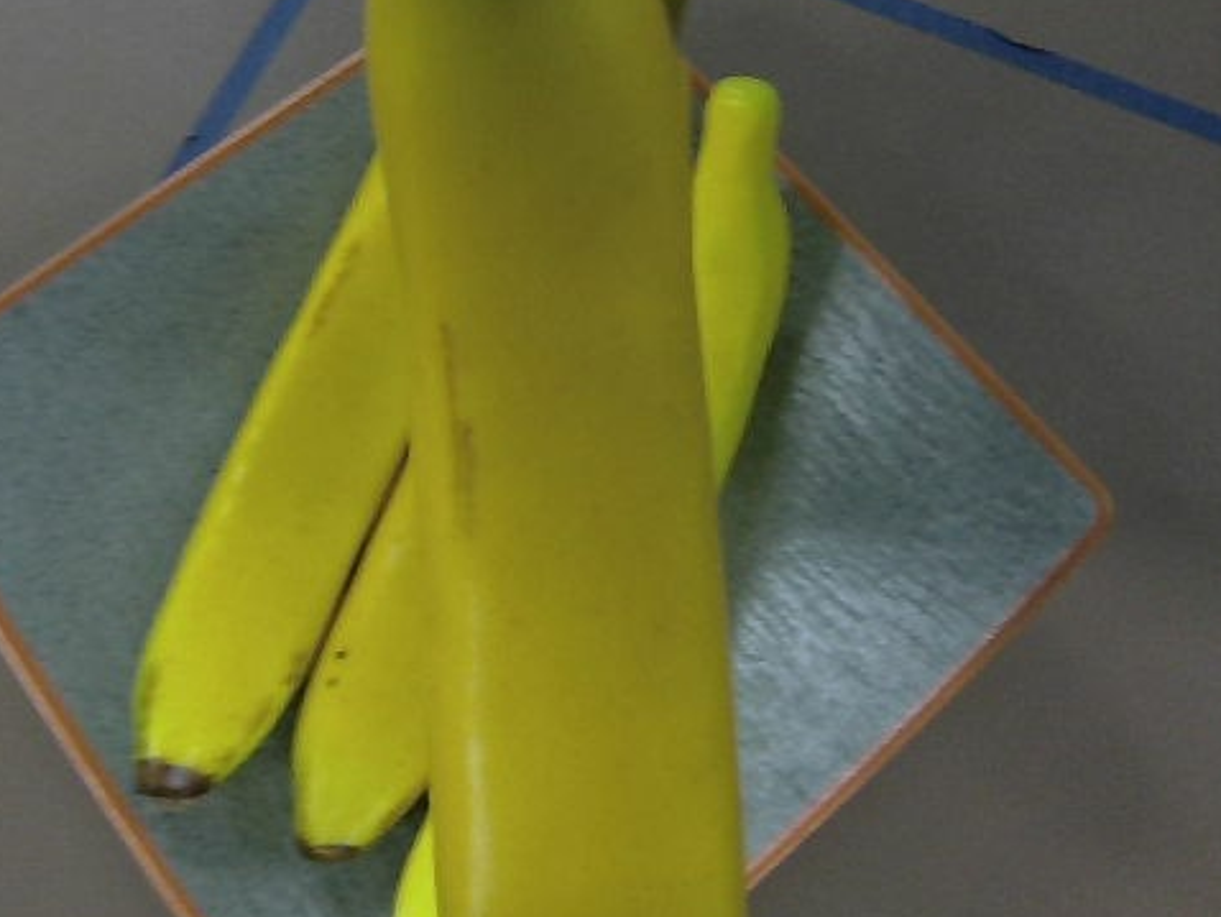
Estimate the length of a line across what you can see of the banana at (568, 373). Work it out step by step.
Actual span: about 3.0 cm
Endpoints: (412, 385), (700, 364)
Span in pixels = sqrt((700 - 412)^2 + (385 - 364)^2) = 289 px
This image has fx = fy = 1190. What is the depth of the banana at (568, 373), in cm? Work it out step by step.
Depth = focal length * actual span / span in pixels = 1190 * 3.0 / 289 = 12.4 cm
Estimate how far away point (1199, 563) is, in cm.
32.8
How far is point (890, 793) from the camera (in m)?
0.308
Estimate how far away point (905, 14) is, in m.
0.382
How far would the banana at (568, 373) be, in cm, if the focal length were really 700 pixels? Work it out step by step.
Depth = focal length * actual span / span in pixels = 700 * 3.0 / 289 = 7.3 cm
